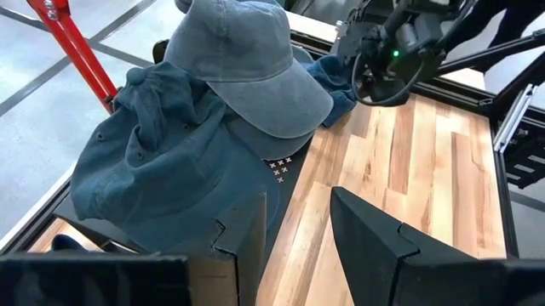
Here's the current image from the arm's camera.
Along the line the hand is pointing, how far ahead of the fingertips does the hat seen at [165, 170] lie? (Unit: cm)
10.8 cm
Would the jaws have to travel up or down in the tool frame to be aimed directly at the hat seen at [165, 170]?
down
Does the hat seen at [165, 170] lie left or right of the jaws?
left
